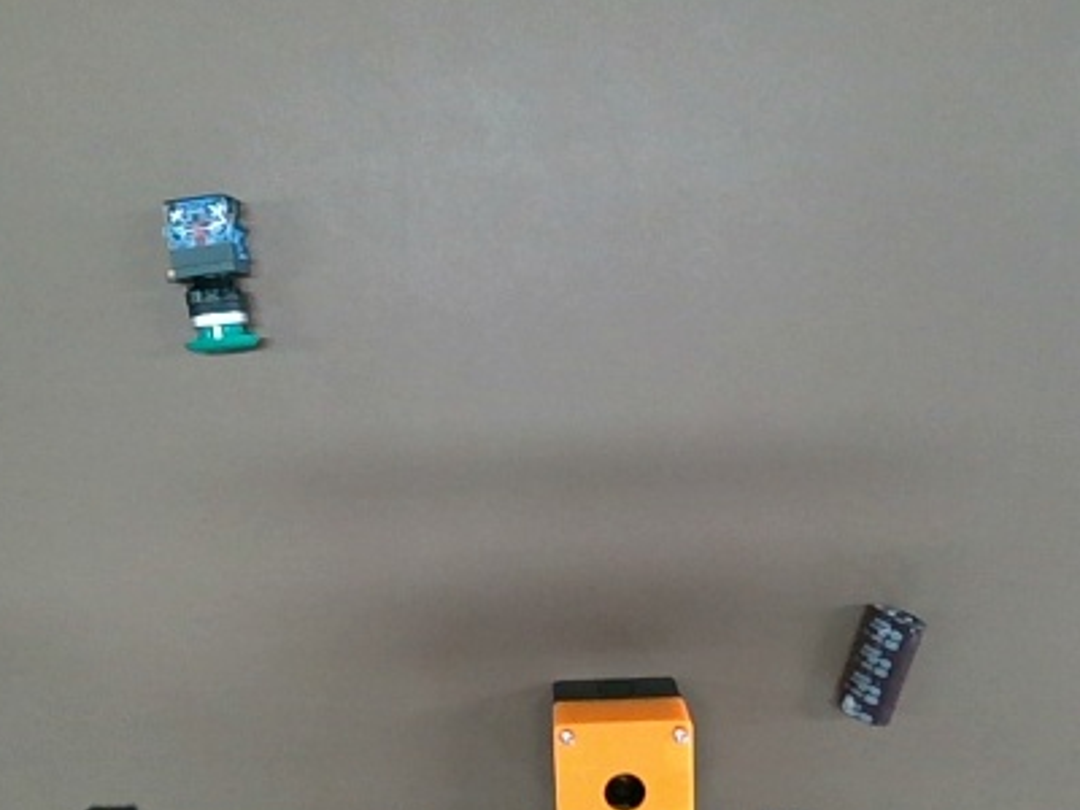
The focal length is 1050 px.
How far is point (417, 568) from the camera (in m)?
0.591
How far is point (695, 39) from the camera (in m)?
0.542
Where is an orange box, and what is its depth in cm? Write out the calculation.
Pixel: (622, 770)
Edge pixels: (552, 772), (695, 772)
Apparent size = 695 - 552 = 143 px
Physical size ≈ 7.5 cm
Depth = focal length · physical size / apparent size = 1050 · 7.5 / 143 = 55.1 cm
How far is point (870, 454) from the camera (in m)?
0.578
